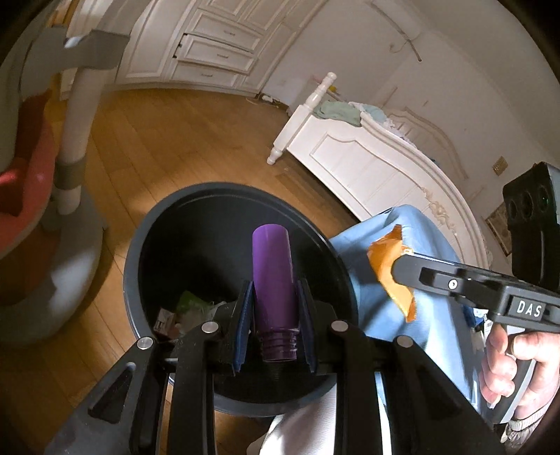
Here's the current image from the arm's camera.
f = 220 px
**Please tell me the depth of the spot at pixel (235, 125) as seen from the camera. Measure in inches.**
56.2 in

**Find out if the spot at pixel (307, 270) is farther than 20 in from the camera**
no

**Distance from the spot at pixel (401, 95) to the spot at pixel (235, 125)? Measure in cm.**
246.2 cm

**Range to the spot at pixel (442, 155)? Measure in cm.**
218.1 cm

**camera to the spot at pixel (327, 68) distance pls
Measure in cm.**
206.5 cm

